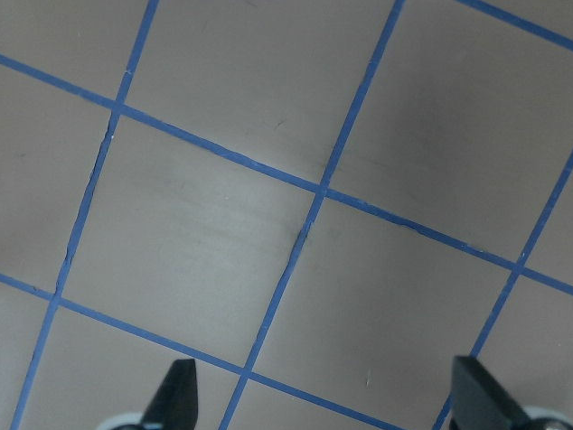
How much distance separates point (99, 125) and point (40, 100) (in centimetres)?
7.1

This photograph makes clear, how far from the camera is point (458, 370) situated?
13.9 cm

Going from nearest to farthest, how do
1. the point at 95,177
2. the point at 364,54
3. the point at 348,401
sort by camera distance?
1. the point at 364,54
2. the point at 95,177
3. the point at 348,401

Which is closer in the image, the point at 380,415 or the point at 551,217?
the point at 551,217

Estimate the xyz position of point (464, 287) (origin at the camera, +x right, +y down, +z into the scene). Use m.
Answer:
(0.205, 0.084, 0.480)

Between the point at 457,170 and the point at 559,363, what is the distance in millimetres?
265

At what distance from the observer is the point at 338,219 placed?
47.3cm

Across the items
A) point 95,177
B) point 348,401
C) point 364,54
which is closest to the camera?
point 364,54

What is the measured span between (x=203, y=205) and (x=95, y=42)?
21.0cm

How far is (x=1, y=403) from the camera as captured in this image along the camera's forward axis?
0.521 meters

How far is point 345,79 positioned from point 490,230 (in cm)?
23.4

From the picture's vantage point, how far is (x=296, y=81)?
451 millimetres

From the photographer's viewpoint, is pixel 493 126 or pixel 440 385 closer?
pixel 493 126

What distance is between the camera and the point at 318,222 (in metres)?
0.474

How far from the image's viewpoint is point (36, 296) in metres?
0.498

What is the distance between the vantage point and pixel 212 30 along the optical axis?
0.446 metres

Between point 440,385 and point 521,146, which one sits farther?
point 440,385

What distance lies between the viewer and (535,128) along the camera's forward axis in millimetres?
451

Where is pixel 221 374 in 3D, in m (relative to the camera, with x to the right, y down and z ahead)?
(-0.078, 0.193, 0.505)

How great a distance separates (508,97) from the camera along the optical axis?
44.7 cm

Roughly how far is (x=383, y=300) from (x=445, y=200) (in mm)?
133

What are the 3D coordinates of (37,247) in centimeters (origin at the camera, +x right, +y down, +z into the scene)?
(-29.0, 3.8, 48.9)
